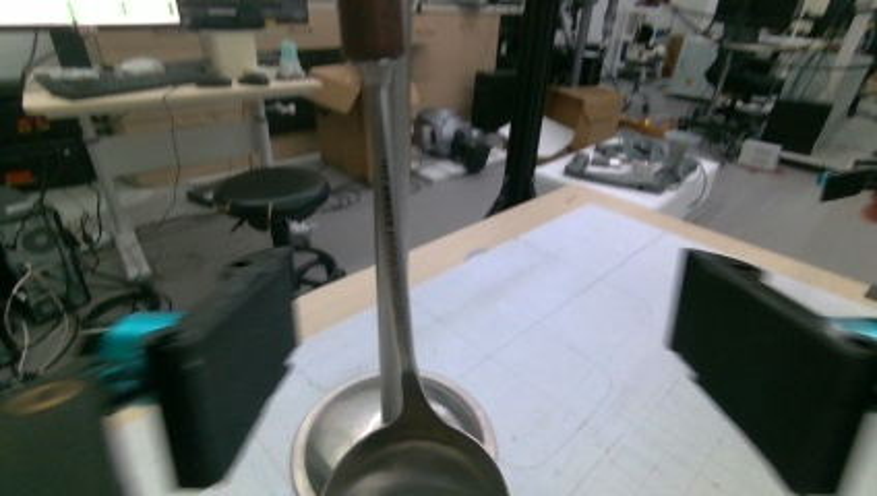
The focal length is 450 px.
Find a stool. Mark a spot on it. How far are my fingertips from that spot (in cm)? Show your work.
Where the fingertips would meet: at (477, 277), depth ≈ 11.4 cm
Stool: at (269, 197), depth ≈ 119.6 cm
Forward = object depth - fingertip depth = 119.6 - 11.4 = 108.2 cm
Right of the fingertips ≈ -46.0 cm
Down from the fingertips ≈ -14.3 cm
Straight-line distance = √(forward² + right² + down²) = √(108.2² + (-46.0)² + (-14.3)²) = 118.4 cm
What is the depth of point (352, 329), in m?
0.446
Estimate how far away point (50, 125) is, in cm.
206.1
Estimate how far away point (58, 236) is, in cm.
132.0
